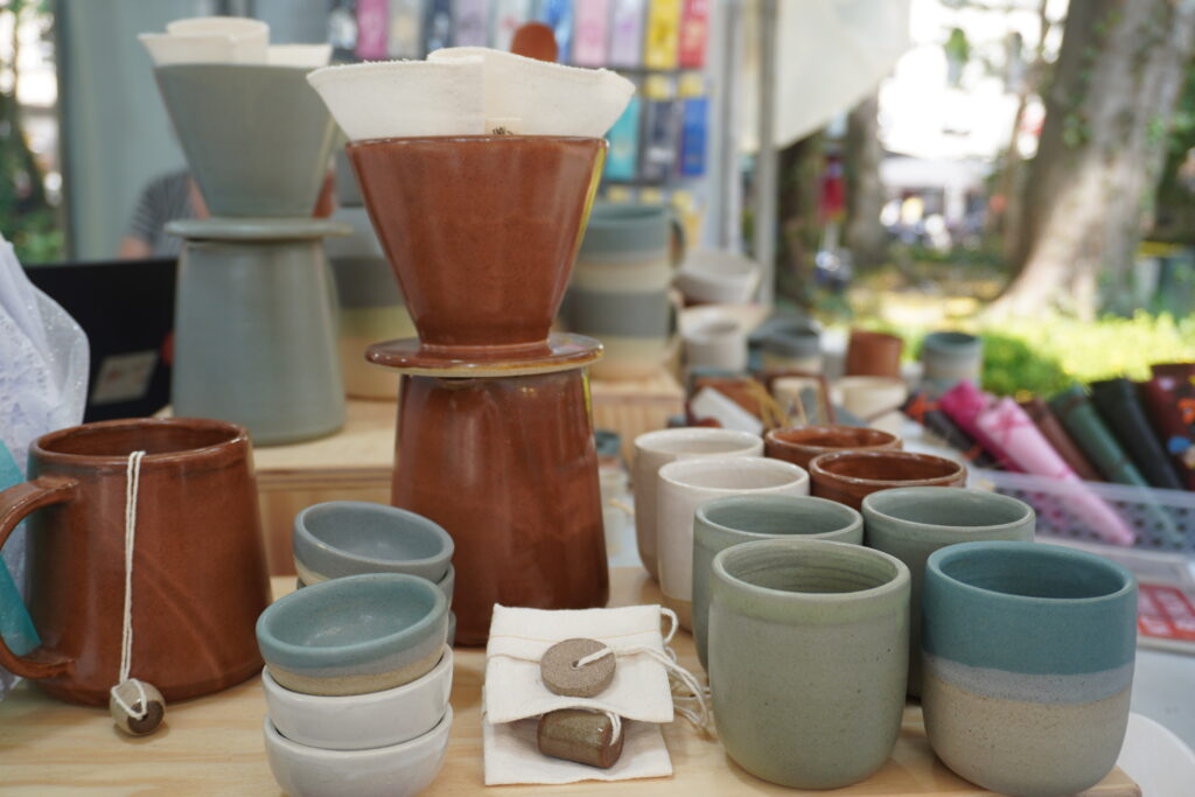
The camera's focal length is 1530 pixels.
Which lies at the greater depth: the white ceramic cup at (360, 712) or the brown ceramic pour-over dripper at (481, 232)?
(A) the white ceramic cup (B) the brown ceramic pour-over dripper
B

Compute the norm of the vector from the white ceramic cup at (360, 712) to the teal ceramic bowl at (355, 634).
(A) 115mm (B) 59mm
B

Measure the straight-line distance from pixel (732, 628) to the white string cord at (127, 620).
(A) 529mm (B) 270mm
B

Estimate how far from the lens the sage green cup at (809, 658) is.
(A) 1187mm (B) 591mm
B

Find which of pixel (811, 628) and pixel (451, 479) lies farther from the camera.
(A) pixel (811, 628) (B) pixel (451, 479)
B

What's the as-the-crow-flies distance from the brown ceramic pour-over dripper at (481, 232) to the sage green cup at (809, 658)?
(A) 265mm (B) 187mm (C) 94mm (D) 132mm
A

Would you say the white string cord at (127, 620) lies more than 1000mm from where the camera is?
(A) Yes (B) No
B

